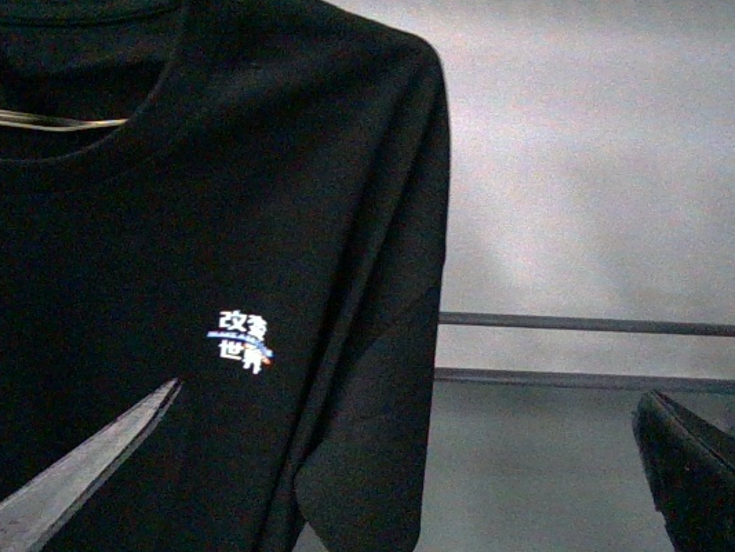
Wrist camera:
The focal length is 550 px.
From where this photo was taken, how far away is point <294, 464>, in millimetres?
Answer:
Point <294, 464> sits about 348 millimetres away.
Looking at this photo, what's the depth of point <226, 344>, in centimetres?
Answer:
32.8 centimetres or so.
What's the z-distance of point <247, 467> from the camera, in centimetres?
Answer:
35.0 centimetres, roughly.
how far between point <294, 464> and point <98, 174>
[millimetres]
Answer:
Looks like 208 millimetres.
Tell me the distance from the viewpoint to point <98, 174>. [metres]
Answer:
The depth is 0.258 metres.
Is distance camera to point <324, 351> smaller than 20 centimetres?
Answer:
nope
